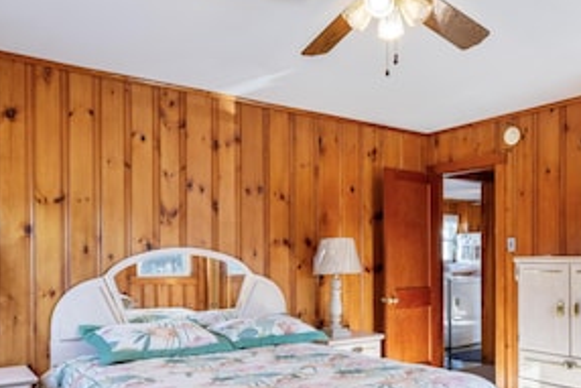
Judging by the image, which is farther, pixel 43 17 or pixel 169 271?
pixel 169 271

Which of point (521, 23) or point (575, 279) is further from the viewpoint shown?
point (575, 279)

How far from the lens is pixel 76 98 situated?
383cm

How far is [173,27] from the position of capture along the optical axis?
3.11m

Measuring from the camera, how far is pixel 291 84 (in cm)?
402

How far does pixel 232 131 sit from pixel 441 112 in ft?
5.57

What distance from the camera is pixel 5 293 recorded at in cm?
350

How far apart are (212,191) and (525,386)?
105 inches

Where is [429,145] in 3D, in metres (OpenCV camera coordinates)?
(1.35, -0.45, 5.43)

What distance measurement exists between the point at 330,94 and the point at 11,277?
7.84ft

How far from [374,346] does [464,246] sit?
14.8 ft

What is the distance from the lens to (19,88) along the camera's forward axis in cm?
369

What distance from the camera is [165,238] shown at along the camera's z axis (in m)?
4.03

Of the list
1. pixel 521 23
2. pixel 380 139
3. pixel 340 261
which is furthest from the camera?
pixel 380 139

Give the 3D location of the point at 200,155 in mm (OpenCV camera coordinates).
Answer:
(-619, -256, 4214)

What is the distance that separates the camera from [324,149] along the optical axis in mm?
4787

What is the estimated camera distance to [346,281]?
479 cm

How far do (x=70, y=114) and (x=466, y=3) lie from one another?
2491 mm

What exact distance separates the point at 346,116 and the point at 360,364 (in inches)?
96.4

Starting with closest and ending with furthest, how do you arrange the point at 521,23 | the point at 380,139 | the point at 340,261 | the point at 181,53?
the point at 521,23 → the point at 181,53 → the point at 340,261 → the point at 380,139

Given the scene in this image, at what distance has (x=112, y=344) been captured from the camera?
322cm

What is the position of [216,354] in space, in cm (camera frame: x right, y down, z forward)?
(-43, 96, 339)

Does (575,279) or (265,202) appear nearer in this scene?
(575,279)
